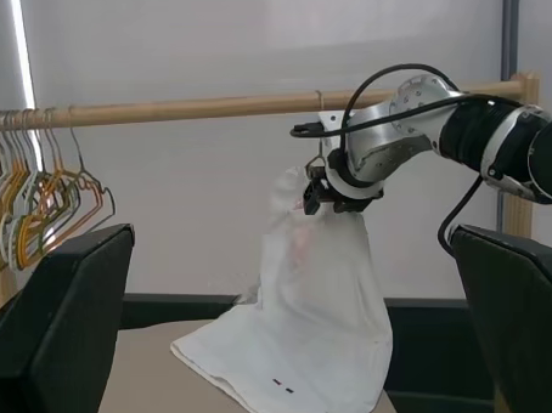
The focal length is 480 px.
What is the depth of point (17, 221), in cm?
62.3
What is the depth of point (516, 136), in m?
0.350
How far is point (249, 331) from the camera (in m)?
0.673
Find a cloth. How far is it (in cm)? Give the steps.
Position in the image: (302, 355)
Opposite edges: (248, 411), (366, 232)
Span in the image = √((366 − 248)² + (411 − 232)²) = 214 px
Real span ≈ 25.1 cm
Distance = focal length × real span ÷ span in the image = 480 × 25.1 ÷ 214 = 56.3 cm
